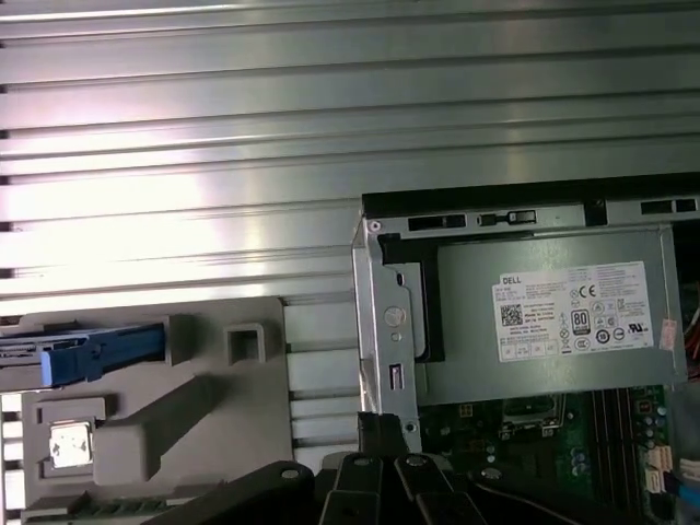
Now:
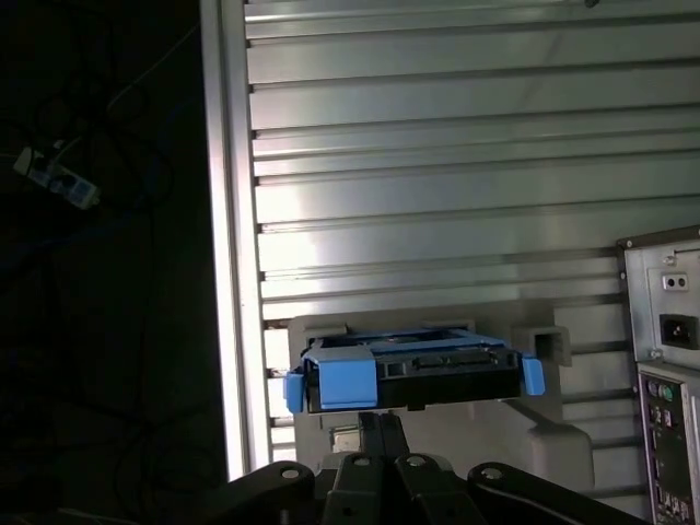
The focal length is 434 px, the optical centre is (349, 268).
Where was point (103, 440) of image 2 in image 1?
hidden
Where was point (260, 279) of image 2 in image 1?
[4, 276]
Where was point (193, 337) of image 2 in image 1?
hidden
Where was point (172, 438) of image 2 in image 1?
hidden
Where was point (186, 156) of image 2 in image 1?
hidden
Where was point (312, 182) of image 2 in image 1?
[51, 181]
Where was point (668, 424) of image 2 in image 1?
hidden
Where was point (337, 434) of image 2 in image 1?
[54, 428]
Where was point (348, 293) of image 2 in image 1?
[83, 290]
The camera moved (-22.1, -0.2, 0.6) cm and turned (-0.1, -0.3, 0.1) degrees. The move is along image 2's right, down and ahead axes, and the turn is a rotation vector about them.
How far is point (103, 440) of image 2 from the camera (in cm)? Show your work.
In image 1: hidden, so can't triangulate
Depth by eye ~ 114.6 cm
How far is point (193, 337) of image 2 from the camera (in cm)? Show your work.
In image 1: hidden, so can't triangulate
Depth by eye ~ 116.1 cm
